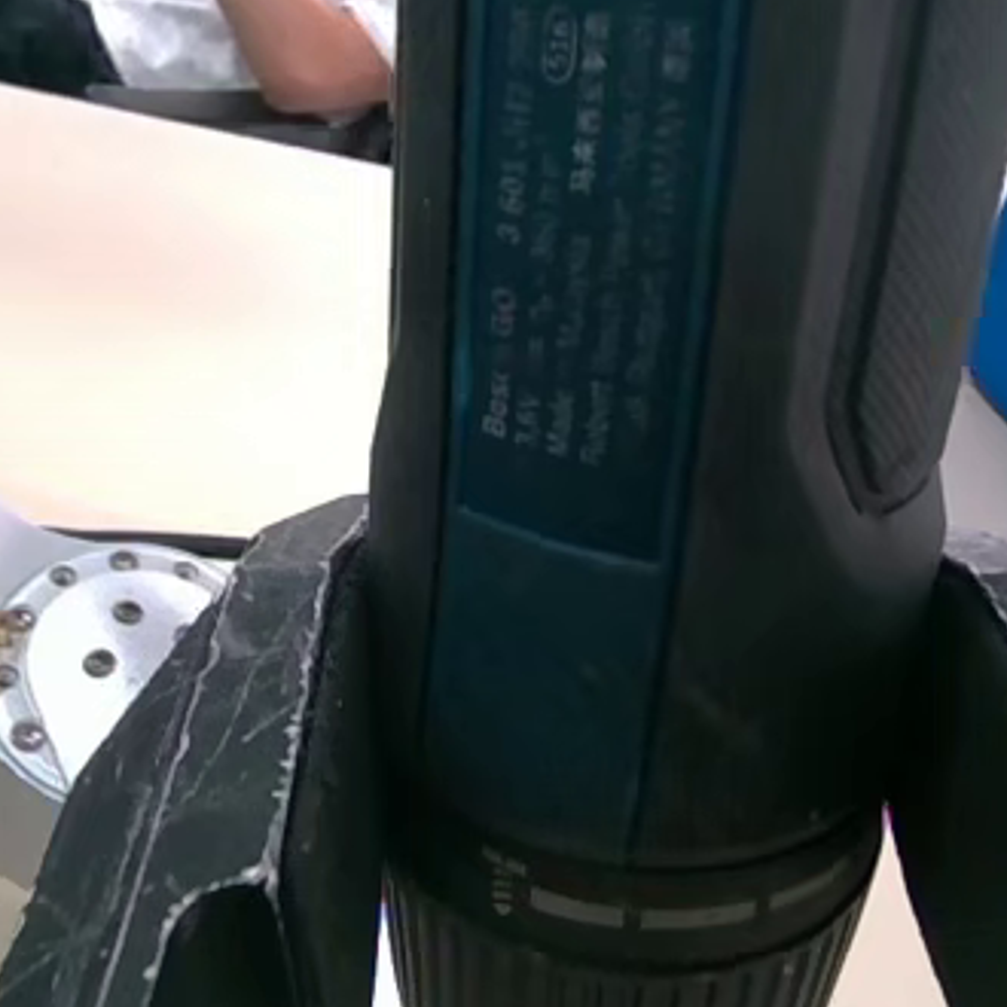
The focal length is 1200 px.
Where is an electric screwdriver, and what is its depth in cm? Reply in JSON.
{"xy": [712, 71], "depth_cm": 5.7}
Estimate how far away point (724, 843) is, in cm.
7.3
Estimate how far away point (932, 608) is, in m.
0.078
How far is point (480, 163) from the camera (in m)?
0.061
